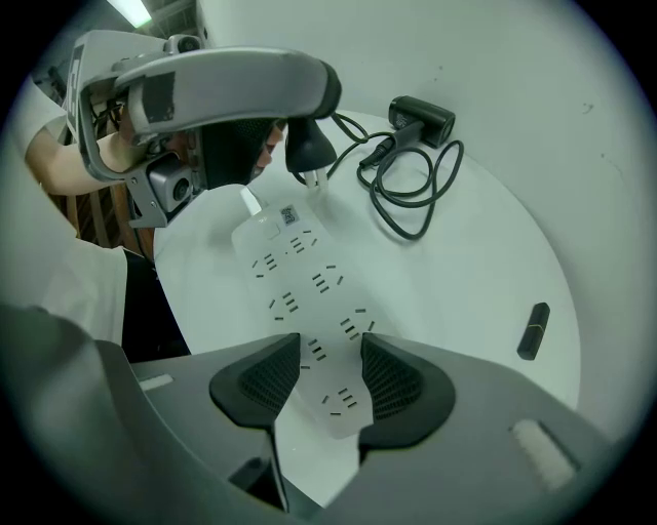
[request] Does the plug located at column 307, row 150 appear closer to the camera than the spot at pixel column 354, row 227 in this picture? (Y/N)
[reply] Y
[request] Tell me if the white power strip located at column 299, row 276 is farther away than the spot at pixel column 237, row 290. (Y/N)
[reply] N
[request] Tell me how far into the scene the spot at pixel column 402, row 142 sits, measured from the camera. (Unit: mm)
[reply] 195 millimeters
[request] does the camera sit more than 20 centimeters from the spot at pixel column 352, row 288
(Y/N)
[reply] N
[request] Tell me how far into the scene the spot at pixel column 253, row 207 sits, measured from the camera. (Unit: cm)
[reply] 19.9 centimeters
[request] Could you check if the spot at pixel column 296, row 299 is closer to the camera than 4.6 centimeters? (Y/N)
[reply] N
